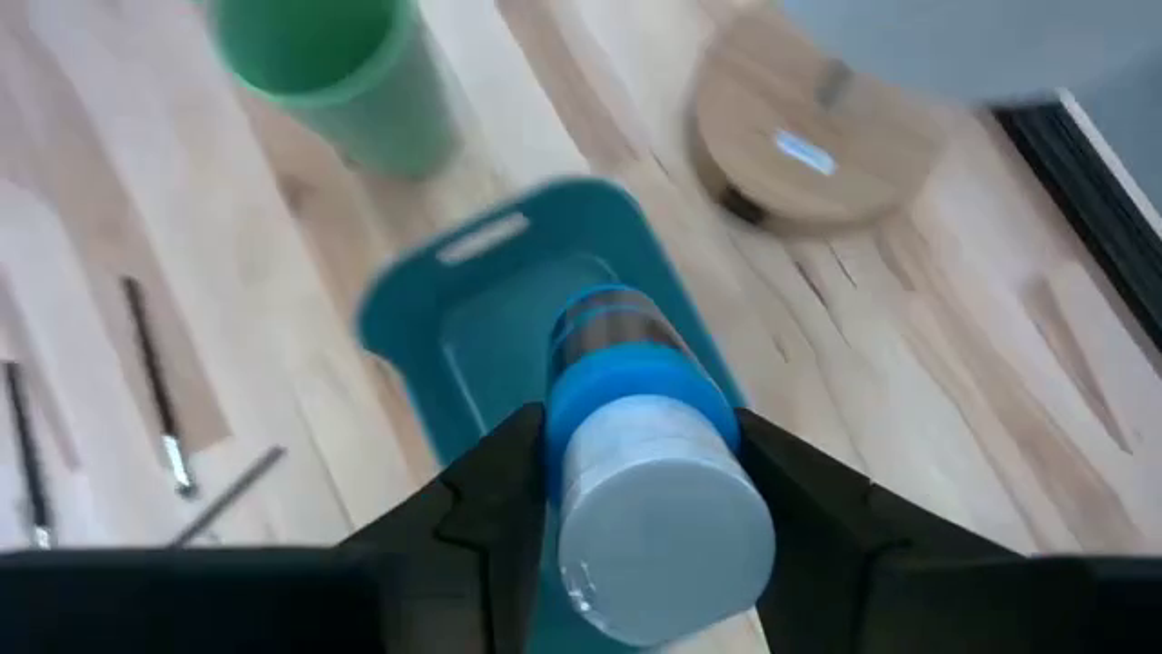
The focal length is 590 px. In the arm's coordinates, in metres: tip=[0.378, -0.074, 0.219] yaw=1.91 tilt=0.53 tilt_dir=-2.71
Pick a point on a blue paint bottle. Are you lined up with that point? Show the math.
Blue paint bottle: at (634, 462)
Going straight down, the gripper lands at: (641, 429)
Error right in the image ≈ -0.002 m
Error up in the image ≈ -0.003 m
Image right, in the arm's axes = (cos(yaw), sin(yaw)) = (cos(1.91), sin(1.91)) = (-0.333, 0.943)
Image up, in the arm's axes = (-sin(yaw), cos(yaw)) = (-0.943, -0.333)
Move = error right * image right + error up * image up = -0.002 * (-0.333, 0.943) + (-0.003) * (-0.943, -0.333) = (0.003, -0.001) m
New position = tip + move = (0.378, -0.074) + (0.003, -0.001) = (0.381, -0.075) m
Length of the move = sqrt(0.003^2 + (-0.001)^2) = 0.003 m
Lined up (within 0.02 m)? 0.003 < 0.02, so yes
